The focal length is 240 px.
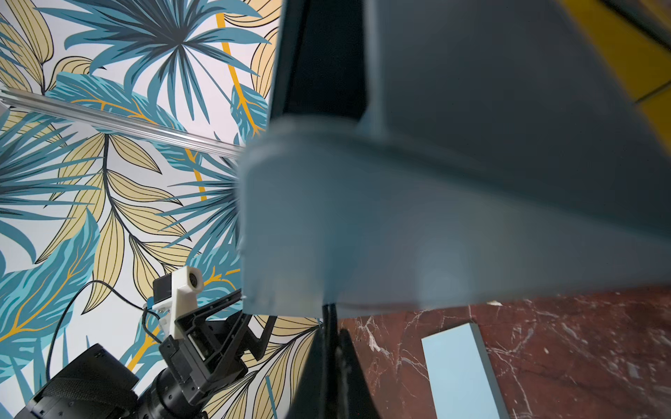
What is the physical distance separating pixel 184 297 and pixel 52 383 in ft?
0.369

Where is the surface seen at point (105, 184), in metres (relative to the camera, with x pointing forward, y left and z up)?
(0.638, 0.607, 0.054)

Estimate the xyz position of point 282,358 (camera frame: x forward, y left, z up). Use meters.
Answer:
(0.629, 0.125, -0.380)

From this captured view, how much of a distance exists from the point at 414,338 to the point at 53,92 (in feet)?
3.350

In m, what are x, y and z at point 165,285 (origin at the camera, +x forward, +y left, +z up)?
(0.281, 0.196, -0.088)

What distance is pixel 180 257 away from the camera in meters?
0.634

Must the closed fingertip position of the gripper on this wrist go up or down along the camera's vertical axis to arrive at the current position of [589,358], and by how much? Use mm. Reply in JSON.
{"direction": "down", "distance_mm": 45}

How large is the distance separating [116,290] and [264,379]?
41.3cm

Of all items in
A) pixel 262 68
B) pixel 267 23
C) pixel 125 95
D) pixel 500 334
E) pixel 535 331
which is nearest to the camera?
pixel 535 331

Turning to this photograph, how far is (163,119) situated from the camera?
2.287 feet

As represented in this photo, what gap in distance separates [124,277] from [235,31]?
23.43 inches

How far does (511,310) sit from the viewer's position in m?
0.209

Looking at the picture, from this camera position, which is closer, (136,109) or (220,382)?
(220,382)

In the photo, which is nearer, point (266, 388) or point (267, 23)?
point (267, 23)

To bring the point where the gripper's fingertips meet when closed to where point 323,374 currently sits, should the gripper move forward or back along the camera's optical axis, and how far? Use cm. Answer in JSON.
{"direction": "back", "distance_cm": 2.8}

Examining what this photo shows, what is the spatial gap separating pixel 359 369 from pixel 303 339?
26.32 inches

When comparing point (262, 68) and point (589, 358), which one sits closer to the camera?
point (589, 358)

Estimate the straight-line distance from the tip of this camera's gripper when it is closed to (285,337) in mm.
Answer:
636

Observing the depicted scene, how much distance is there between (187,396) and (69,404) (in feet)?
0.342

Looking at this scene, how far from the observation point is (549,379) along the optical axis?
0.576 ft

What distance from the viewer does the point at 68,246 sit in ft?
1.849

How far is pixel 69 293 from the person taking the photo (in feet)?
1.752

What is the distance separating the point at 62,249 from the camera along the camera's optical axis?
557 millimetres

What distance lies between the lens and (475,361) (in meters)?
0.221

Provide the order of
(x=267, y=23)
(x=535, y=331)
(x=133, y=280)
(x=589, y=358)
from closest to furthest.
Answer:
(x=589, y=358), (x=535, y=331), (x=267, y=23), (x=133, y=280)

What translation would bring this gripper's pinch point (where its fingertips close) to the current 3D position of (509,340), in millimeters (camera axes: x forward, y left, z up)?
(111, -157, -59)

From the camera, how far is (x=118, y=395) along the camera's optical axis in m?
0.231
